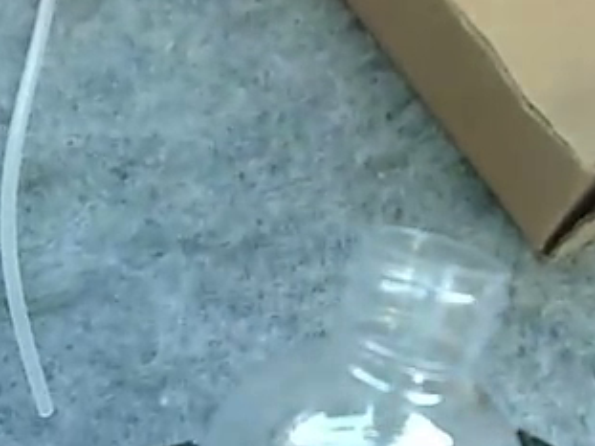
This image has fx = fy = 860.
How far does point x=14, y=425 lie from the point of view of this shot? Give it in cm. 16.6
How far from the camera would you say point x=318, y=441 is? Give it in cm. 11.6
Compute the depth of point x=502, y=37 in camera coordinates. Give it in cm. 19.8
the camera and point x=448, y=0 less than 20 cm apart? Yes.
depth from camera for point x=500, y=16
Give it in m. 0.201
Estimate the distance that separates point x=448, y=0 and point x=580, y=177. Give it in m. 0.038
